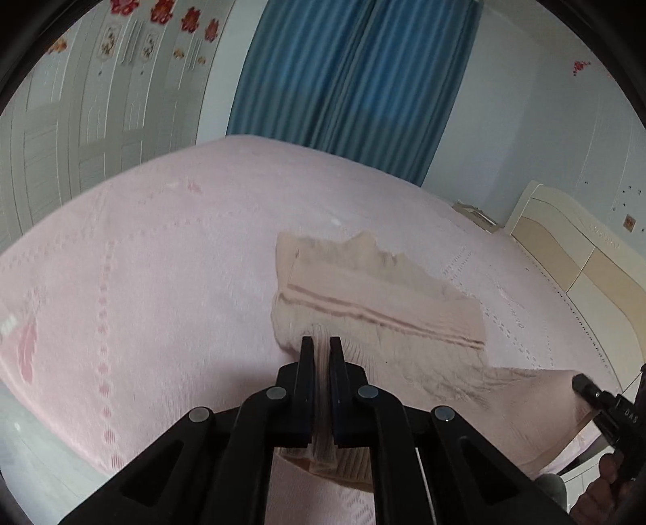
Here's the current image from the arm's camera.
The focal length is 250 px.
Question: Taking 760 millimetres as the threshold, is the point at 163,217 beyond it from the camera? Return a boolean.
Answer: False

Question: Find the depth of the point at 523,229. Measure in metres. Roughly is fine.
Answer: 1.40 metres.

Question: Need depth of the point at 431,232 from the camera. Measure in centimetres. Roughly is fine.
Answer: 79 centimetres.

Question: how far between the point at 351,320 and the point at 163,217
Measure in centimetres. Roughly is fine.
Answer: 39 centimetres.

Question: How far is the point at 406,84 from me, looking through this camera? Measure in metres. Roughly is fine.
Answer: 1.53 metres.

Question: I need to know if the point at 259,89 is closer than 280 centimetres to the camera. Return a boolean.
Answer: True

